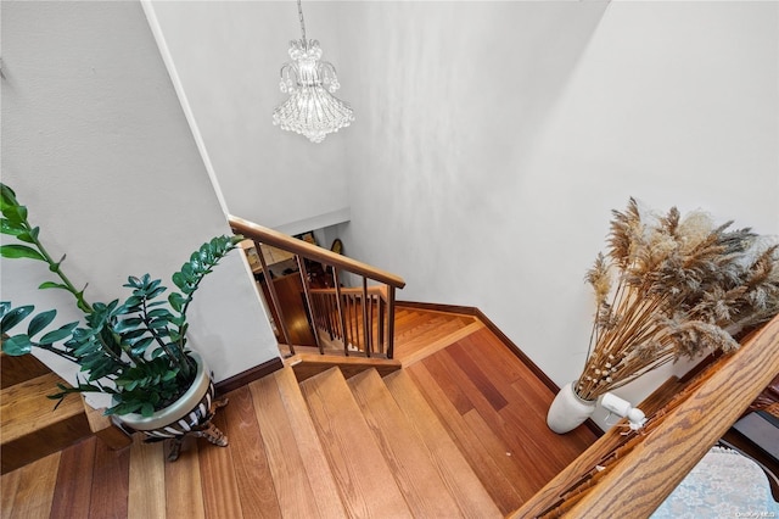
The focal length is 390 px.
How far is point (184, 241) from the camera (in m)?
1.236
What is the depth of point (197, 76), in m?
3.007
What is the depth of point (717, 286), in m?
1.173
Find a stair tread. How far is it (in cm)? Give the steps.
Position in the image: (468, 441)
Edges: (414, 364), (514, 509)
Size in pixels = sqrt((514 - 414)^2 + (509 - 364)^2) = 176 px
Physical size ≈ 87.7 cm
Depth = focal length * physical size / size in pixels = 390 * 87.7 / 176 = 194.3 cm
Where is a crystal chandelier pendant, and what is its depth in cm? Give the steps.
Position in the image: (310, 94)
Edges: (301, 15), (320, 141)
Size in pixels = sqrt((320 - 301)^2 + (141 - 15)^2) = 127 px
Physical size ≈ 73.7 cm
Depth = focal length * physical size / size in pixels = 390 * 73.7 / 127 = 226.3 cm
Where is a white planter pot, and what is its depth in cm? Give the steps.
Position in the image: (178, 408)
Edges: (145, 433), (212, 384)
Size in pixels = sqrt((212 - 145)^2 + (433 - 384)^2) = 83 px
Physical size ≈ 26.9 cm
Depth = focal length * physical size / size in pixels = 390 * 26.9 / 83 = 126.4 cm
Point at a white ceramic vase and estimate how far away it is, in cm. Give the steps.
Position in the image: (569, 411)
Edges: (549, 428), (582, 398)
Size in pixels = sqrt((582 - 549)^2 + (428 - 398)^2) = 45 px
Physical size ≈ 20.5 cm
Depth = focal length * physical size / size in pixels = 390 * 20.5 / 45 = 177.7 cm
